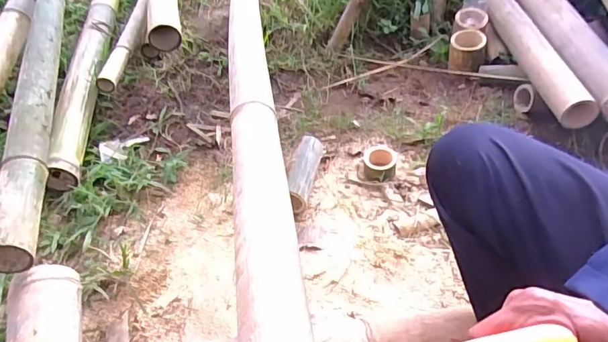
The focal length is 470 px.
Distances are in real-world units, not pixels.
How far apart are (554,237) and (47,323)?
0.588 meters

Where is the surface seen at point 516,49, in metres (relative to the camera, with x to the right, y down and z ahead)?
(0.478, -0.273, 1.049)

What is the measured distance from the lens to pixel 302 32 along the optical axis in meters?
1.216

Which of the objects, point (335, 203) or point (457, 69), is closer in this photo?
point (335, 203)

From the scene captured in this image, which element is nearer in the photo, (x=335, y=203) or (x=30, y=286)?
(x=30, y=286)

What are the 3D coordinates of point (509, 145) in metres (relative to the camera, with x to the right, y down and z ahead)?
(0.213, -0.026, 0.483)

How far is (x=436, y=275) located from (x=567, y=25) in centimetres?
63.6

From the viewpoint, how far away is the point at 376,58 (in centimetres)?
121.8

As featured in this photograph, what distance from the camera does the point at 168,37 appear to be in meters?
1.042

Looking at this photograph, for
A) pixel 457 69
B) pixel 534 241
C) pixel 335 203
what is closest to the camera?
pixel 534 241

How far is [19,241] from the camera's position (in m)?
0.602

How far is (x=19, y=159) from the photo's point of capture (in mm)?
692

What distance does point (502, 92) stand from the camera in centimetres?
105.2

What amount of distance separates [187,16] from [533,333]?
1290mm

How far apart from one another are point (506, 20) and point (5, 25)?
3.834ft

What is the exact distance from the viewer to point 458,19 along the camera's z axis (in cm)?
111.9

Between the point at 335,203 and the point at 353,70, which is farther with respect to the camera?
the point at 353,70

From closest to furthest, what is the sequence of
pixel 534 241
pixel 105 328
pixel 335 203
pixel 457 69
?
pixel 534 241 < pixel 105 328 < pixel 335 203 < pixel 457 69

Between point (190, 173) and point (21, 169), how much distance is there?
1.098ft

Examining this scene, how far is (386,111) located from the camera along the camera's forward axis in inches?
41.56

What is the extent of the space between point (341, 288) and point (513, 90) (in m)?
0.634

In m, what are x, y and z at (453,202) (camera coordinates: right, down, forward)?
(0.161, 0.033, 0.499)

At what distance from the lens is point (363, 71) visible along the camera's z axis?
3.842 feet
